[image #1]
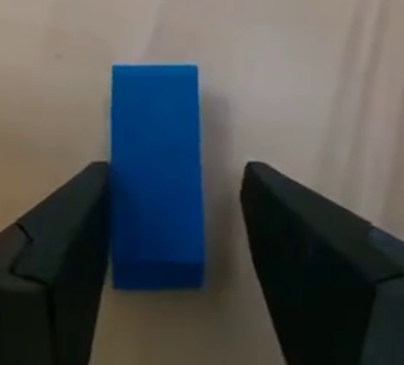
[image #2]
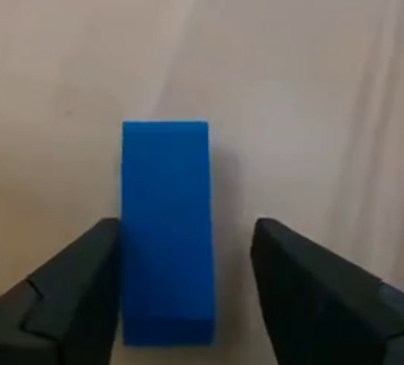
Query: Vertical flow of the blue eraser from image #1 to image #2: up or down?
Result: down
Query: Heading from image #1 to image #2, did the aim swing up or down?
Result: up
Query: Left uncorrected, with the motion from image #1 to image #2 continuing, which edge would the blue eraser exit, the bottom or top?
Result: bottom
